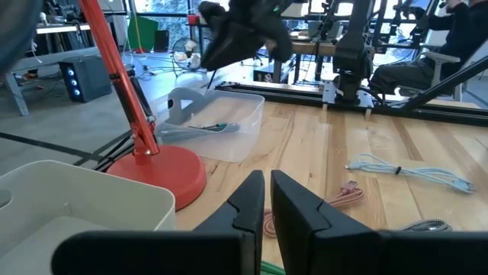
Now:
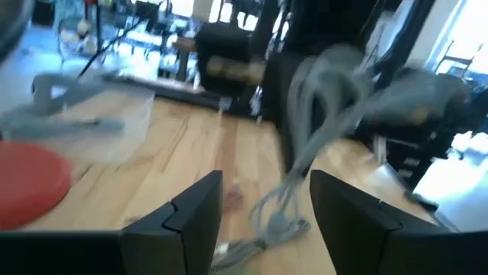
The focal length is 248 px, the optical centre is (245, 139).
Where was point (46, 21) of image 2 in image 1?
[163, 47]
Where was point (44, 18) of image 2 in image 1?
[162, 44]
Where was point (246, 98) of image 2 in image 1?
[351, 93]
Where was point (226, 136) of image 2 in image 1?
[333, 132]
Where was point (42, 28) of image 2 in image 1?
[161, 53]
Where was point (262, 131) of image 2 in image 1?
[373, 125]
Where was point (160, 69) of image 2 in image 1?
[255, 71]
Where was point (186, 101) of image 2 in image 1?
[290, 101]
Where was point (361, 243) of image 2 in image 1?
on the gripper
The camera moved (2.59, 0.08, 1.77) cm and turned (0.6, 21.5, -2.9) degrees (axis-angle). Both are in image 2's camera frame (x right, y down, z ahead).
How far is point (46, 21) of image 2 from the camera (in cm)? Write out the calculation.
In image 1: (163, 47)
Lens distortion: small
Corrected for the turn = (163, 47) rotated by (-0.6, -21.5, 2.9) degrees = (46, 22)
Shift in y = 22 - 21 = 1 px, too small to triangulate
Depth ≈ 387.6 cm
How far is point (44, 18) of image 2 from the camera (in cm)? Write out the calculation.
In image 1: (162, 44)
Lens distortion: small
Corrected for the turn = (162, 44) rotated by (-0.6, -21.5, 2.9) degrees = (44, 18)
Shift in x = 44 - 44 = 0 px, too small to triangulate
Depth ≈ 386.0 cm
